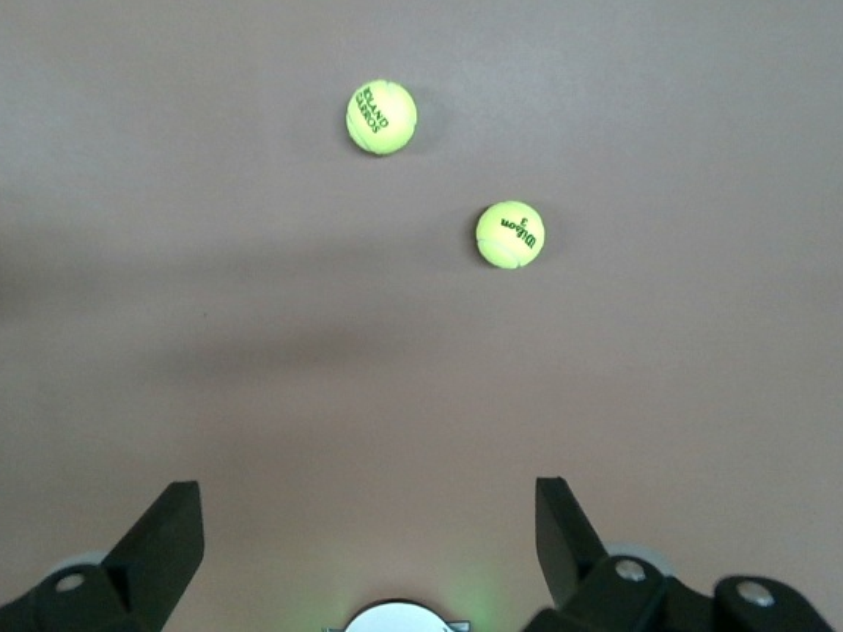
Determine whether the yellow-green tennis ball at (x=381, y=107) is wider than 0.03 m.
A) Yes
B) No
A) Yes

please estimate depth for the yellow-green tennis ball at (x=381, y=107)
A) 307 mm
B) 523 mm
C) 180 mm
B) 523 mm

